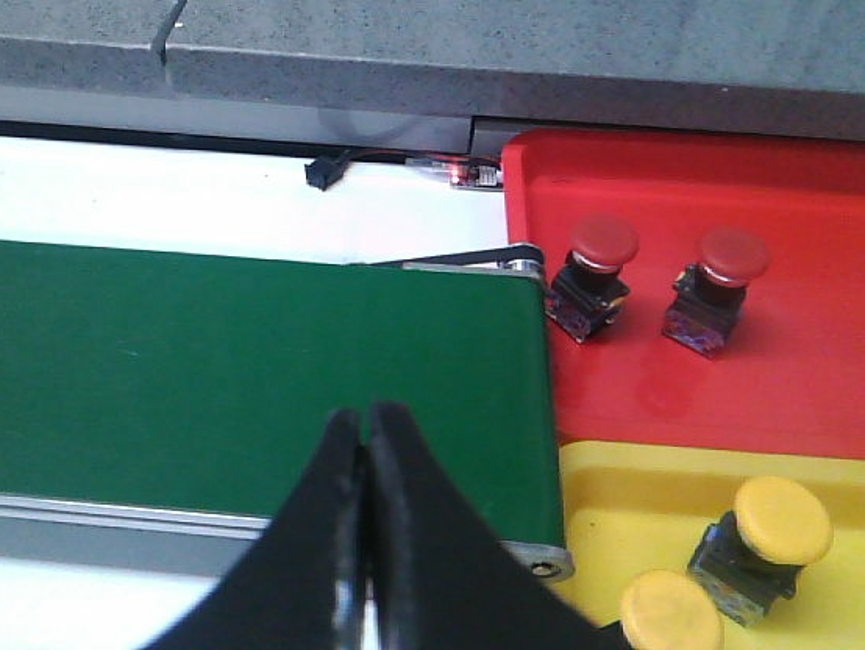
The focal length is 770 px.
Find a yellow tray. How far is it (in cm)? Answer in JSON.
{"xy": [640, 505], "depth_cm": 39.6}
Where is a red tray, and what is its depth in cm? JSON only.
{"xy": [783, 391], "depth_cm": 44.9}
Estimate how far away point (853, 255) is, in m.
0.52
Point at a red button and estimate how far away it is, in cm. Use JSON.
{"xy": [603, 239], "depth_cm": 42.8}
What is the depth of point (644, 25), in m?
0.55
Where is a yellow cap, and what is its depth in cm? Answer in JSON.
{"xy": [783, 521], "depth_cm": 31.7}
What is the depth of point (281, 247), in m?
0.54
